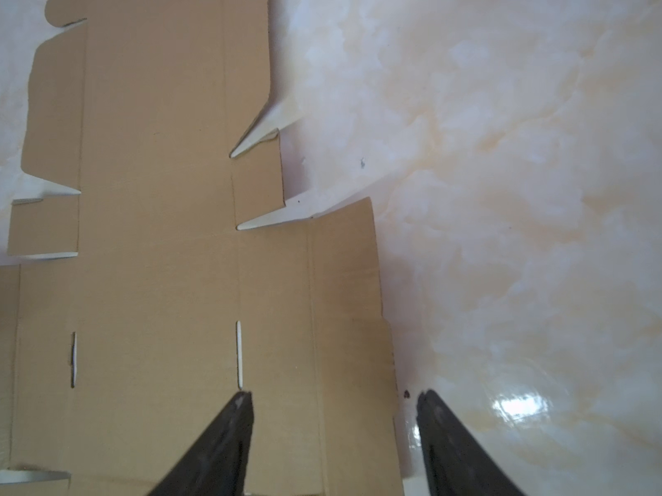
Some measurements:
Query: How far back from the lens is pixel (396, 380) in cm? Return JSON.
Result: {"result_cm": 14.4}
Query: Work out how far pixel (226, 98) is from the camera's viewpoint. I need it in cm. Return JSON.
Result: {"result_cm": 20.1}
Query: Between pixel (612, 117) and pixel (210, 149), which is at greater depth? Return JSON.
Result: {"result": "pixel (210, 149)"}
